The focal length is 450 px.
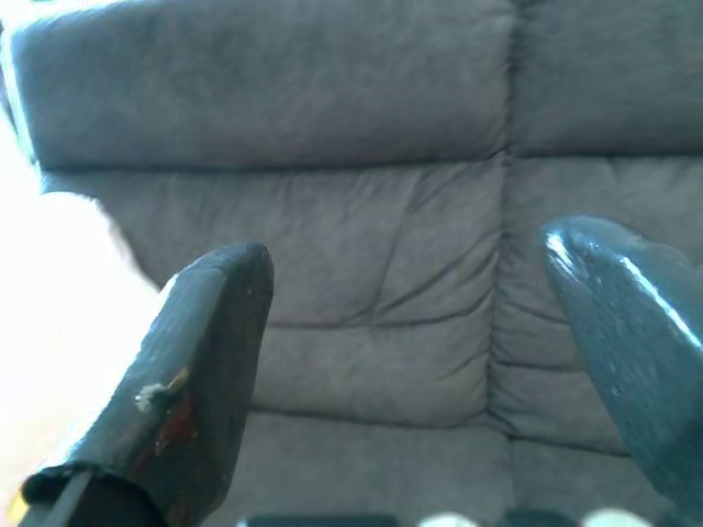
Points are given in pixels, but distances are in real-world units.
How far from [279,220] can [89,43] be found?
0.998 ft

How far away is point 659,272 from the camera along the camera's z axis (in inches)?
2.59

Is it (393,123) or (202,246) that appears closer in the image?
(393,123)

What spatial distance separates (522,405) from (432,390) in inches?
4.00

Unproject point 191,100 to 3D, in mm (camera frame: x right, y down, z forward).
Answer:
(-181, -174, 499)

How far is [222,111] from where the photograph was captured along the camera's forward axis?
19.51 inches

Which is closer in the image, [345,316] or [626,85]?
[626,85]

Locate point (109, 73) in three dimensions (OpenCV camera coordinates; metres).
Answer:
(-0.285, -0.214, 0.519)

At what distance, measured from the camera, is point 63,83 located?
546 millimetres

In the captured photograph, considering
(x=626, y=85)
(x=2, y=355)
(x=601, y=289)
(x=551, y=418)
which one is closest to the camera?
(x=601, y=289)

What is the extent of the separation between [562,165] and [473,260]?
13.3cm

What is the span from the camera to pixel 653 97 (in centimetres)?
40.1

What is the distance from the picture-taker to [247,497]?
1.470 ft

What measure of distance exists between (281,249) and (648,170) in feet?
1.275

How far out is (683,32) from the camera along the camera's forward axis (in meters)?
0.378

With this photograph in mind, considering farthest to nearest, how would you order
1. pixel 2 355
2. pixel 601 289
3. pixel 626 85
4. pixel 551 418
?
pixel 551 418, pixel 626 85, pixel 2 355, pixel 601 289

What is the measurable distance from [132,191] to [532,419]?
56.0 cm

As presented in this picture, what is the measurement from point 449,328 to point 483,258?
0.290 feet

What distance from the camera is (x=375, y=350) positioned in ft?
1.702

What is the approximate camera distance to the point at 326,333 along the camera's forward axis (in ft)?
1.720

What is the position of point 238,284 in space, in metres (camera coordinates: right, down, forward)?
(-0.019, 0.005, 0.075)

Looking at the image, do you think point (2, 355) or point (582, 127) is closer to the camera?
point (2, 355)

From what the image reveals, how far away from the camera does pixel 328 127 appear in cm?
48.1
